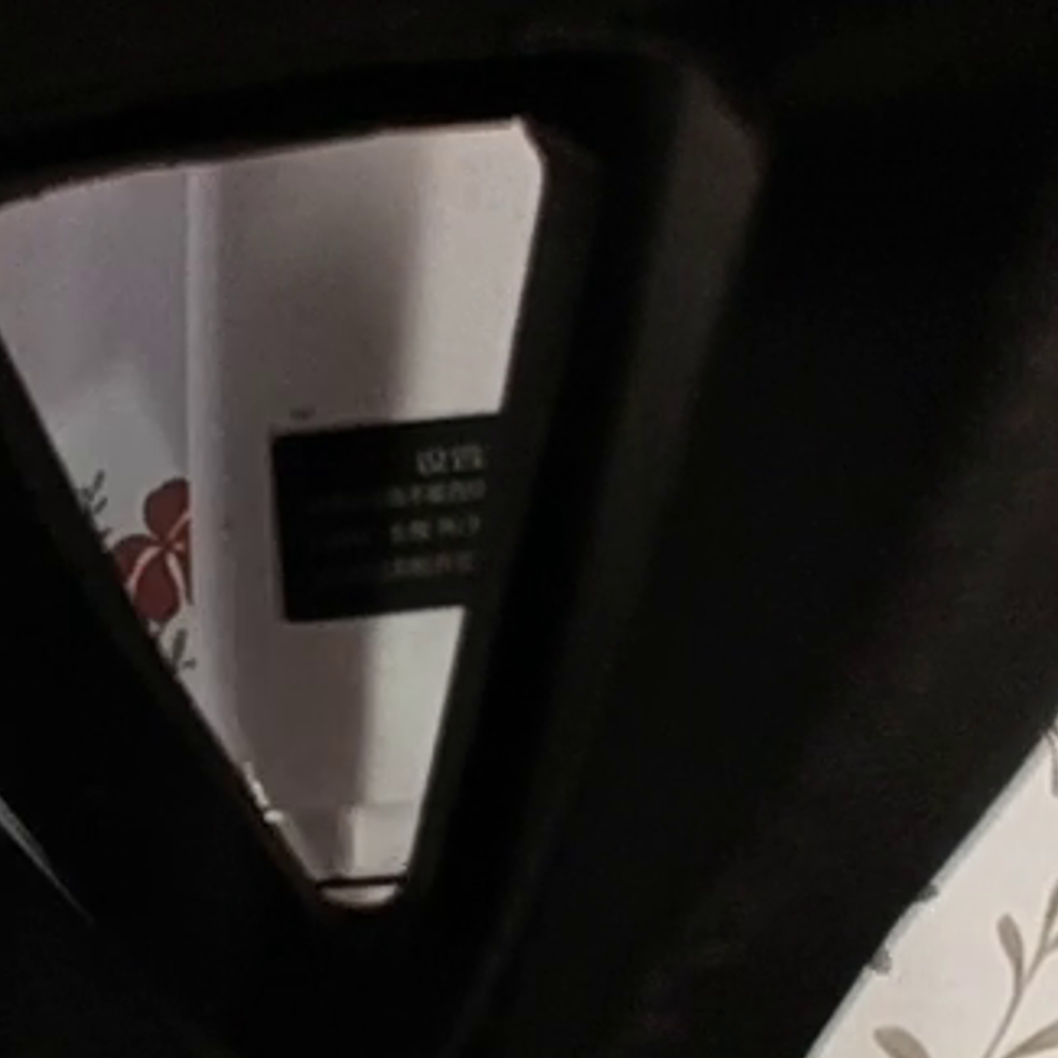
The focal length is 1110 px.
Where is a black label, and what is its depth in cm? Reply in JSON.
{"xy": [379, 506], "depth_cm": 9.8}
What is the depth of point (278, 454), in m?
0.10
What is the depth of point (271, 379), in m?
0.10
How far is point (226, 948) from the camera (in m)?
0.06
